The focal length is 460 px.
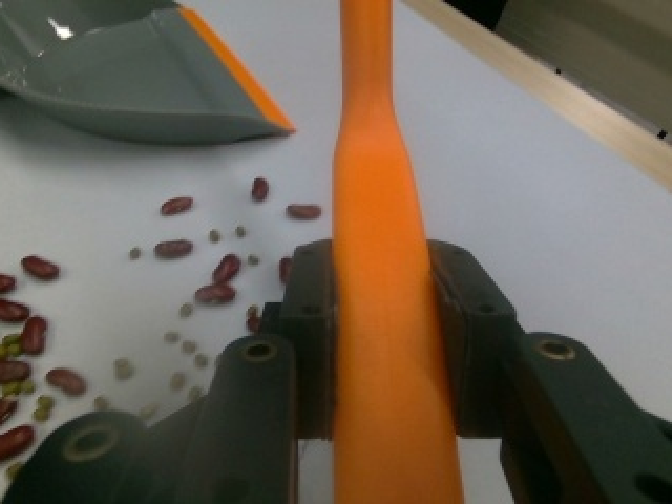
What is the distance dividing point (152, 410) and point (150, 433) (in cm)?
10.3

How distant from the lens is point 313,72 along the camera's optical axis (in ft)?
1.083

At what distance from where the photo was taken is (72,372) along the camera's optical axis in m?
0.159

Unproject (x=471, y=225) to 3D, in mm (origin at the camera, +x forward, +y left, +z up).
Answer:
(239, -71, 14)

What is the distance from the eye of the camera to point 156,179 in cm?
23.2

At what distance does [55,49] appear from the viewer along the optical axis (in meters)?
0.293

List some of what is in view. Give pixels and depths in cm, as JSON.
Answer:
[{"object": "handle", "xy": [376, 211], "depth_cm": 9.0}]

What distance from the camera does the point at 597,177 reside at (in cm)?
28.6

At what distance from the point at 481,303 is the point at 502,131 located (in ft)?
0.869

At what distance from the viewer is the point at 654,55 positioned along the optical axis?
45.87 inches

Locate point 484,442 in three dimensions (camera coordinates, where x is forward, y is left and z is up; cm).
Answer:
(16.3, -5.3, -6.8)

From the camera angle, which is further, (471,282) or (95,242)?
(95,242)

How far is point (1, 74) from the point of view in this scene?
23.1 cm

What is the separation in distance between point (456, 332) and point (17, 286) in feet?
0.590

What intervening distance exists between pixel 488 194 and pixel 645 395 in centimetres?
12.5

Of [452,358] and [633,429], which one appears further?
[452,358]

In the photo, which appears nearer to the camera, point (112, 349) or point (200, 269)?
point (112, 349)

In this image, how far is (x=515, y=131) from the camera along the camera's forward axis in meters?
0.311
